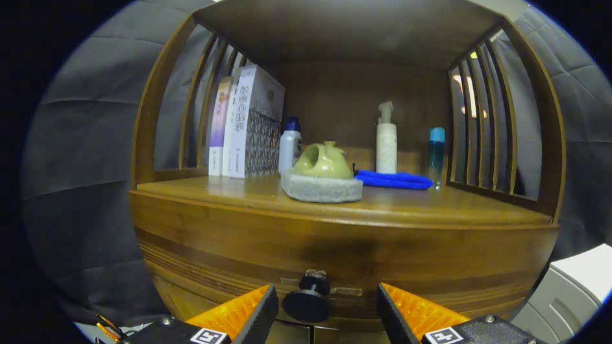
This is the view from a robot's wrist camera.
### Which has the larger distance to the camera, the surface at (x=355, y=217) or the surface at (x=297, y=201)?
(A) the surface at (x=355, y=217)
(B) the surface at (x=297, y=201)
B

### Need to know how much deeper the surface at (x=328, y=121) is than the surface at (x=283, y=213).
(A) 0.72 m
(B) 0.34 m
B

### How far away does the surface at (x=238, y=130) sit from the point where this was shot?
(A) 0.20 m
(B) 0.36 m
B

